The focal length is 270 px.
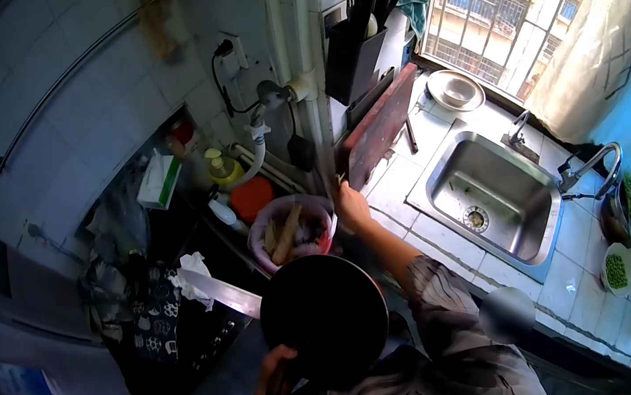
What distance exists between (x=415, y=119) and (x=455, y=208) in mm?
372

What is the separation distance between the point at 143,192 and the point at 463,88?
3.577 feet

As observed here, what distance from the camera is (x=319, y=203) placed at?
0.767 meters

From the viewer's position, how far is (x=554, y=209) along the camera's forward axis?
2.163 ft

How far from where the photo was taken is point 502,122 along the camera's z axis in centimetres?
84.2

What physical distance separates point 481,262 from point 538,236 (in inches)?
11.79

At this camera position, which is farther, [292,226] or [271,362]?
[292,226]

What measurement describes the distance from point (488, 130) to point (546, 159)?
0.265 metres

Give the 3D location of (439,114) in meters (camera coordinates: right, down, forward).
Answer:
(0.437, -0.295, 0.872)

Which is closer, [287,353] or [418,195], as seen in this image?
[287,353]

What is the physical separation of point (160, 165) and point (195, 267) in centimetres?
27.9

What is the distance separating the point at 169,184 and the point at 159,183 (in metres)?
0.029

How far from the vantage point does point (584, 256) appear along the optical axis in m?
0.560

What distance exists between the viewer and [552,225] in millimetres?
640

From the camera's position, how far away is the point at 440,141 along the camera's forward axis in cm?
81.6

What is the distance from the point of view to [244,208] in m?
0.773

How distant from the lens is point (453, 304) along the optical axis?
1.030 feet

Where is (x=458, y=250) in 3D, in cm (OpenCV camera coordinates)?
(38.5, 15.0, 66.5)

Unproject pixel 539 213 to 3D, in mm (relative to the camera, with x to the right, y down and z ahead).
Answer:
(795, 71, 737)

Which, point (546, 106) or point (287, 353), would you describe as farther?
point (546, 106)

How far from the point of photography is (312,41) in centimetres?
36.4
